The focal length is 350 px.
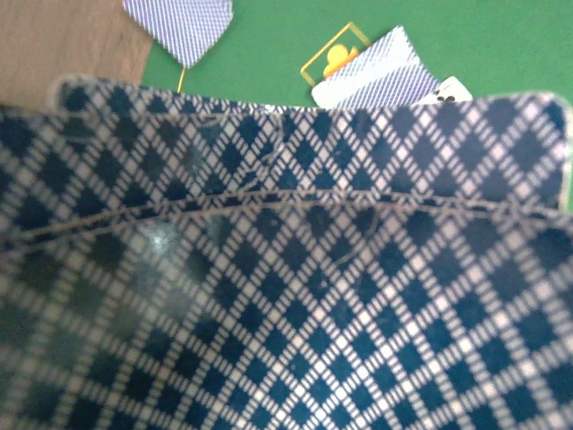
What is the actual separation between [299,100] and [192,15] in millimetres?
119

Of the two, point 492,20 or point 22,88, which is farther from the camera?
point 22,88

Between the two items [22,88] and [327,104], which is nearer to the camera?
[327,104]

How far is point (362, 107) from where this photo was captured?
0.283 m

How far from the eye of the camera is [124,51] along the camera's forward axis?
319mm

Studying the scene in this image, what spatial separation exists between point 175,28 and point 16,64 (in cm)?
17.1

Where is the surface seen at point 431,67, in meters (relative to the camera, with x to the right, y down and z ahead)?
(0.113, -0.121, 0.280)

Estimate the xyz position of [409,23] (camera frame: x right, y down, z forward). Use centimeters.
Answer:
(9.6, -15.7, 28.0)

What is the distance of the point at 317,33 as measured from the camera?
0.291 metres

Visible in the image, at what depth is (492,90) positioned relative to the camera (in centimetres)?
27.4

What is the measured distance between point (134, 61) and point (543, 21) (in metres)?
0.341

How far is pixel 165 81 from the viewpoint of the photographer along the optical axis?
31.2cm

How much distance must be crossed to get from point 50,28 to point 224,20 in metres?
0.175

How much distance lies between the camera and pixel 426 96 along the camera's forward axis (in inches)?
10.91

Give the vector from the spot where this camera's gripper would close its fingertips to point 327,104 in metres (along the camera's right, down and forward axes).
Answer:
(0.030, -0.128, 0.193)

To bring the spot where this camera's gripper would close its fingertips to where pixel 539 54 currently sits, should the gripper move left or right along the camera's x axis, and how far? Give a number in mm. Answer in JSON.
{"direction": "right", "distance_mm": 192}

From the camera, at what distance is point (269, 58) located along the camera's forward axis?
0.298 meters

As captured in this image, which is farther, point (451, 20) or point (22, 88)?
point (22, 88)

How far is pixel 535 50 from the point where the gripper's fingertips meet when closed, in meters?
0.305

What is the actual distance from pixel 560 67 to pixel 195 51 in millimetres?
291

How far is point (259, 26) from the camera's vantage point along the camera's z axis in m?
0.297

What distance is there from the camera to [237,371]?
3.7cm

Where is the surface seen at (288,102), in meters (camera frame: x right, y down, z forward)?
(-0.001, -0.098, 0.297)

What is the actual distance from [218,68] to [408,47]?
159 millimetres
